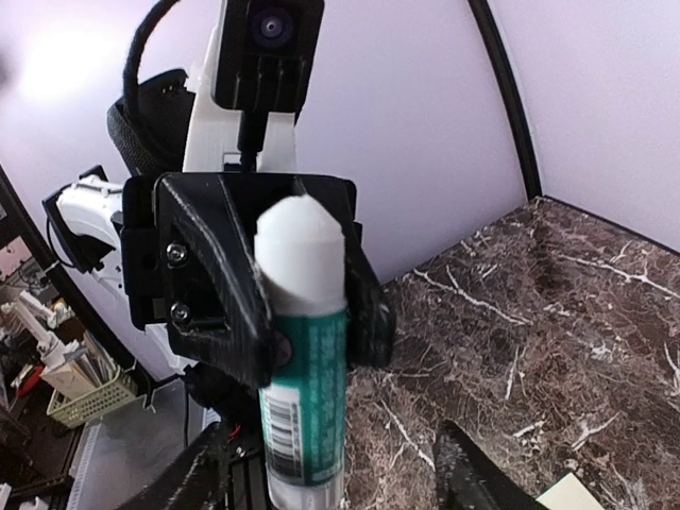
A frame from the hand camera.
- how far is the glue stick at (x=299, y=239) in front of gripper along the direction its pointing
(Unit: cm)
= 0.8
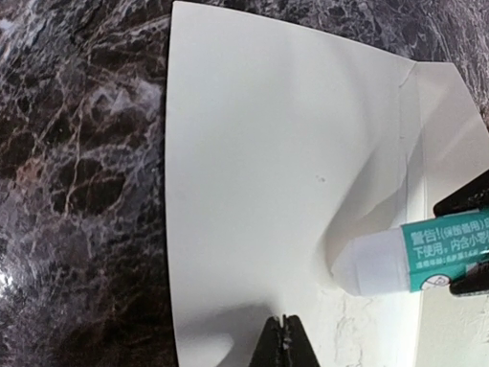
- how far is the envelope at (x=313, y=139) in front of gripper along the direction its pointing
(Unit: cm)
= 3.7
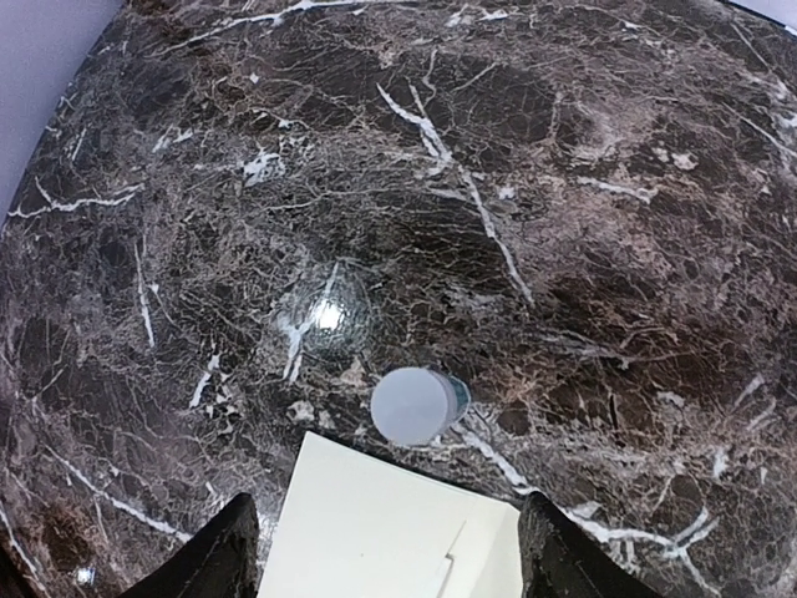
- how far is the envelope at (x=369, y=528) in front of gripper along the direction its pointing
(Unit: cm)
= 6.6
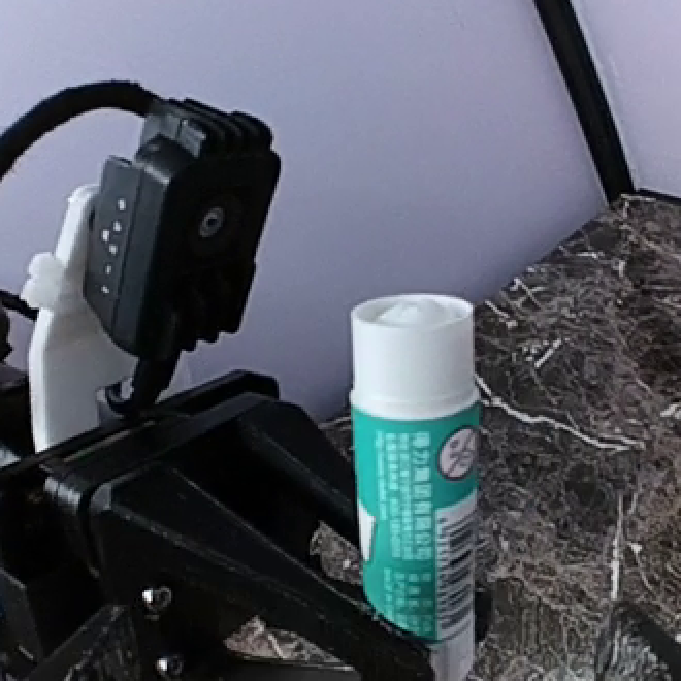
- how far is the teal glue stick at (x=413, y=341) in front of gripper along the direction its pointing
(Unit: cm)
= 3.8
